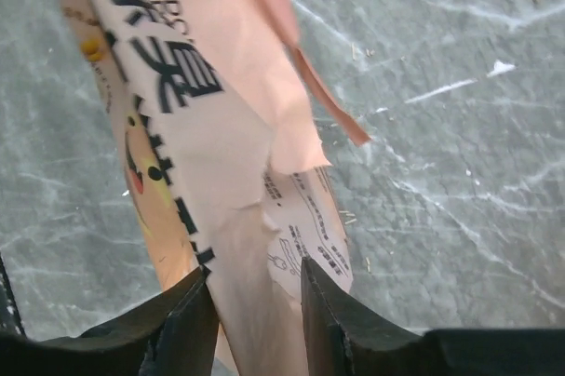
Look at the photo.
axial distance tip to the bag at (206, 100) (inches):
0.7
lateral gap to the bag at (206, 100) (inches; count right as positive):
-0.6
